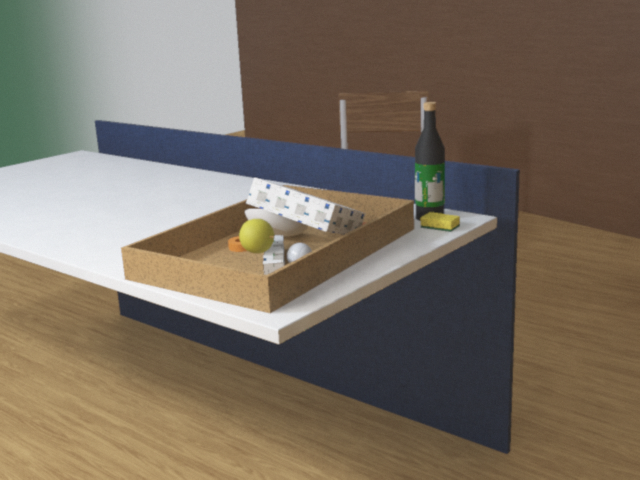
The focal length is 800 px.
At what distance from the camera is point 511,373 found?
89.78 inches

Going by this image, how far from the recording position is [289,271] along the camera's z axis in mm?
1562

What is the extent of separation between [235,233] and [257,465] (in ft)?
2.506

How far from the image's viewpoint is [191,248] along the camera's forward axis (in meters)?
1.896

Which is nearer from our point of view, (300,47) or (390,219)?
(390,219)

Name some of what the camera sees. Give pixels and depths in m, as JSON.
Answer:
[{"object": "box", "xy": [304, 207], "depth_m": 1.728}]

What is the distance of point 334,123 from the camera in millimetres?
5940

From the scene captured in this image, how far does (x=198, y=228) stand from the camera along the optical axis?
1.907m

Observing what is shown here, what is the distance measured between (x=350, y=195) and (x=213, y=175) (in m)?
0.751

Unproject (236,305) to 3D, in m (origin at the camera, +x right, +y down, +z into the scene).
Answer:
(-0.165, 0.130, 1.572)

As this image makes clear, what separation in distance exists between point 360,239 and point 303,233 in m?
0.255

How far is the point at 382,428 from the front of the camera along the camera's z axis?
2.521 meters

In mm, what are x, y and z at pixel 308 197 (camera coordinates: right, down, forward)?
(-25, -92, 1725)

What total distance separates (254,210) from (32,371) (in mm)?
1570

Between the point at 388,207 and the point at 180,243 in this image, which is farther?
the point at 388,207

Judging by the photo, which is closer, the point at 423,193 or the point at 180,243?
the point at 180,243

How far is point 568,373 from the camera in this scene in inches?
110.61

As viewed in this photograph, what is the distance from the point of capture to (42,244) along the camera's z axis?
201.7 cm
